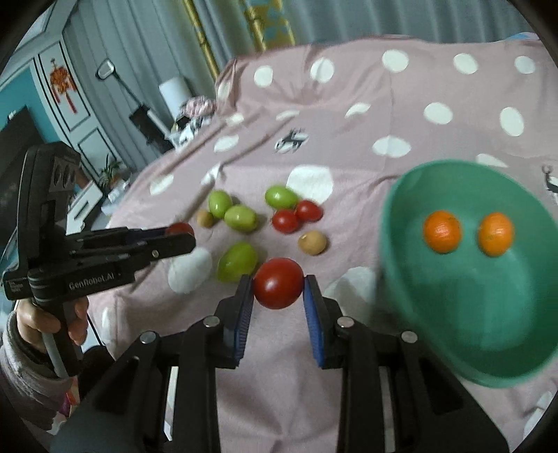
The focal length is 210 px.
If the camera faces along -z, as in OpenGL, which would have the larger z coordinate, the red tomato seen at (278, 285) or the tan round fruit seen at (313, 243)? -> the red tomato
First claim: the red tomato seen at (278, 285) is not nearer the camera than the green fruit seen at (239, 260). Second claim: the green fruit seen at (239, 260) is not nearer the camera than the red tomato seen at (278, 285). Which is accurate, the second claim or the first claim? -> the second claim
